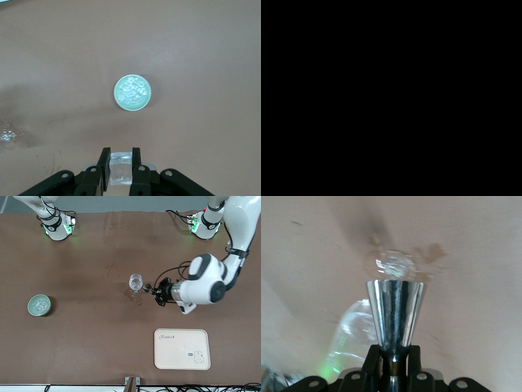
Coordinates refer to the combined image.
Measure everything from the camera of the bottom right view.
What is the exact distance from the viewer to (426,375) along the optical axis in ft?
0.396

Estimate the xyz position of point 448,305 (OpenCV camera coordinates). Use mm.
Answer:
(109, 22, 446)

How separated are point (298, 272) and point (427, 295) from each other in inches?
10.57

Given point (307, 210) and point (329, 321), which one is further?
point (329, 321)

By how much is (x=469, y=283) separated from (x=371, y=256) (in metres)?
0.176

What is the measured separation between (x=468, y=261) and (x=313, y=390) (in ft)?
1.027

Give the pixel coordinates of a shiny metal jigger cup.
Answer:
(394, 319)

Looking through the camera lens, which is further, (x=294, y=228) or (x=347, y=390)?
(x=294, y=228)

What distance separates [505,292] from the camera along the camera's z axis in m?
0.387

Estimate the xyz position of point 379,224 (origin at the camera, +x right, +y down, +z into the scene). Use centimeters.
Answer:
(-1.9, -10.8, 36.2)

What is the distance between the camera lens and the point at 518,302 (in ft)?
1.294

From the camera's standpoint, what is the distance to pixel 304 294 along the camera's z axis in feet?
1.784

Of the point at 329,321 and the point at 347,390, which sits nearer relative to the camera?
the point at 347,390

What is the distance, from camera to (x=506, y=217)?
29.9 cm

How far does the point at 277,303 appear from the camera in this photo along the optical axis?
1.966ft

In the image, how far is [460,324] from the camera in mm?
474

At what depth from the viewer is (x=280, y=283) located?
0.540m

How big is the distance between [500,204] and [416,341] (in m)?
0.361
